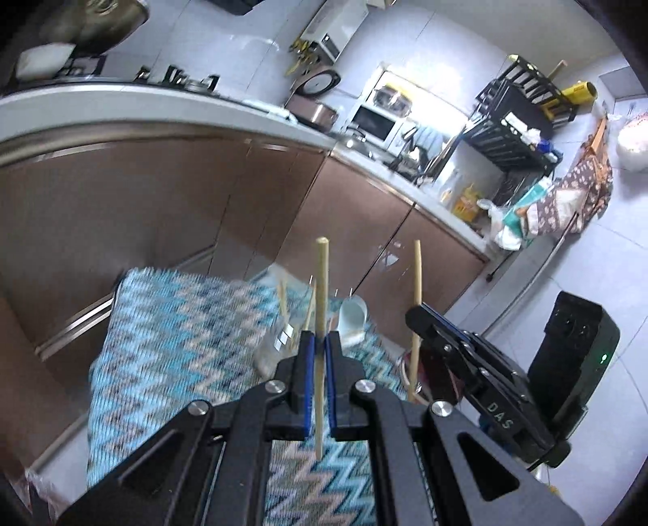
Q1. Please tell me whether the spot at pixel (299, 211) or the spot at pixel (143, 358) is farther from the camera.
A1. spot at pixel (299, 211)

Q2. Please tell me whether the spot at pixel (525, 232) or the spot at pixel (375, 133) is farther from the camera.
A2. spot at pixel (375, 133)

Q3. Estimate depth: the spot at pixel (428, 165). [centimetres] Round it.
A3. 127

